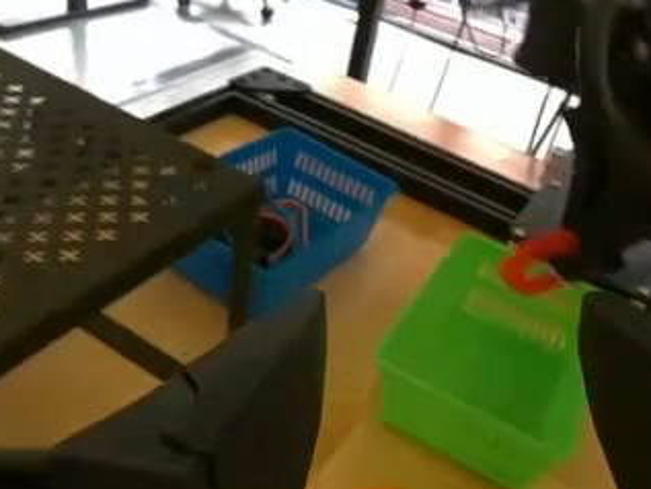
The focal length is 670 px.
(1) Depth of pixel (1, 208) from the viewer? Reply in plain English.
Solution: Pixel (1, 208) lies at roughly 25.2cm from the camera.
(2) How far is pixel (113, 122) away from pixel (280, 344)? Reply in plain English.
Solution: As the crow flies, pixel (113, 122) to pixel (280, 344) is 25.6cm.
(3) From the camera, how far is pixel (113, 122)? Reply in plain English.
Solution: The depth of pixel (113, 122) is 31.4cm.
(4) Please tell me whether pixel (522, 204) or pixel (280, 344) is farther from the camera. Reply in plain English.
Solution: Between pixel (280, 344) and pixel (522, 204), the one that lies farther from the camera is pixel (522, 204).
(5) depth check: pixel (489, 485) vs pixel (409, 35), which is farther
Reply in plain English.
Solution: Between pixel (489, 485) and pixel (409, 35), the one lying at greater depth is pixel (409, 35).
(6) Could you estimate how far pixel (152, 356) is from the camera? Reply in plain English.
Solution: Pixel (152, 356) sits 40.7cm from the camera.
